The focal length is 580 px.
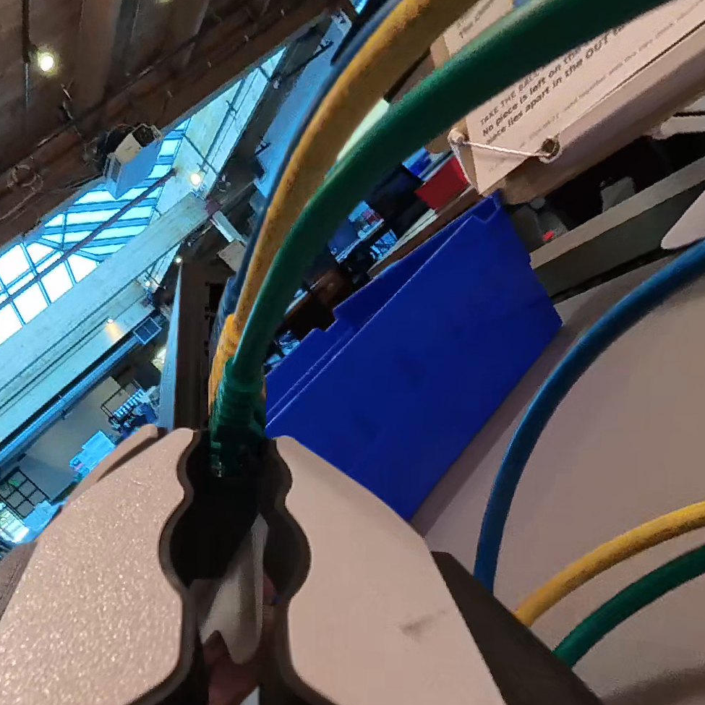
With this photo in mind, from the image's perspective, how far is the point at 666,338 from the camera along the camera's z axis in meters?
0.345

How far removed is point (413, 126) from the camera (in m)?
0.079

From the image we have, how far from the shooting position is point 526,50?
7.1cm

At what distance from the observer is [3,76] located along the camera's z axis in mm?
4524

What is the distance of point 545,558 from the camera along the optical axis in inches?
9.49

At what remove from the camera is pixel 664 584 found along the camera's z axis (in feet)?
0.527

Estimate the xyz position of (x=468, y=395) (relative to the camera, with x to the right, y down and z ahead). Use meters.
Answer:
(0.068, 0.033, 0.390)

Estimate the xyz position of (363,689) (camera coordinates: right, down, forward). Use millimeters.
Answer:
(1, 41, 66)

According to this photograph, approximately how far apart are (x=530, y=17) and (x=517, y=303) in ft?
1.210

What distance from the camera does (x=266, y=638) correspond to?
197mm

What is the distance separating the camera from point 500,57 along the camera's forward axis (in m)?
0.073

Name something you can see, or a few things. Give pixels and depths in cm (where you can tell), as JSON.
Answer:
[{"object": "green cord", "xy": [481, 89]}, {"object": "hanging paper sheet", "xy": [572, 88], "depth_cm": 37.7}, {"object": "blue bin", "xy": [413, 374], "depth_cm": 36.4}, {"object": "blue cord", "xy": [596, 335]}, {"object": "yellow cord", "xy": [391, 49]}]
